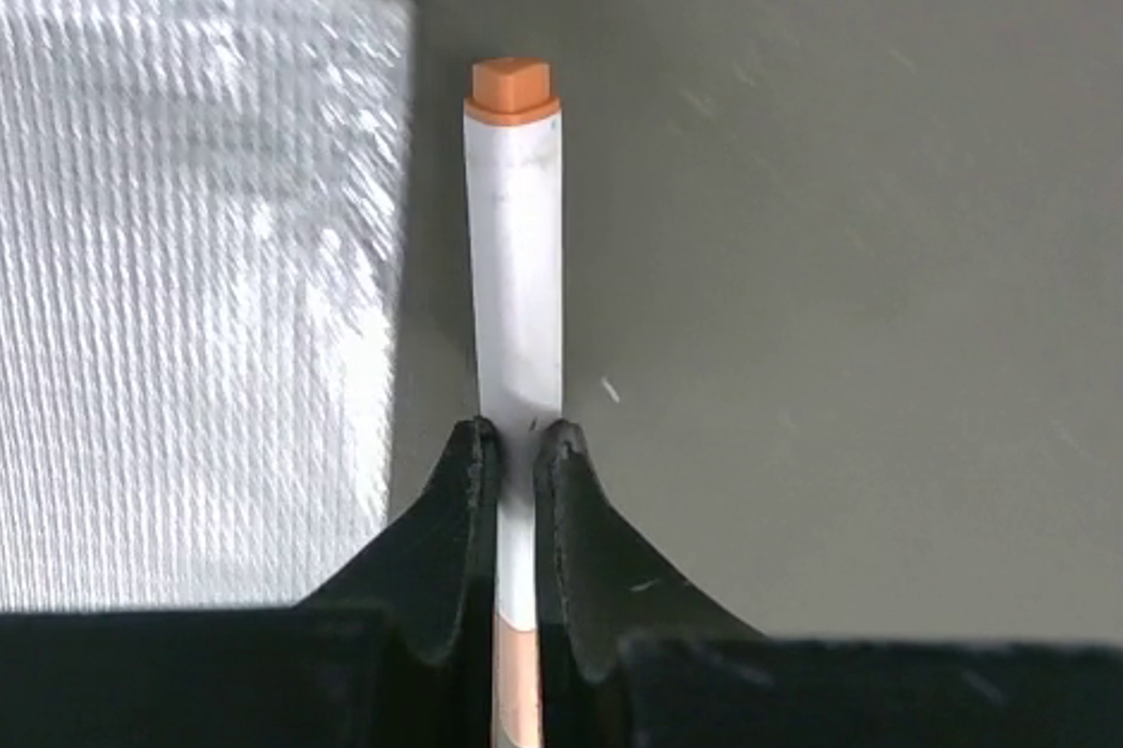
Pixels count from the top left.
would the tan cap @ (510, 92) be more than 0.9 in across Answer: no
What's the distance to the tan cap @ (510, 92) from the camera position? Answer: 12.2 cm
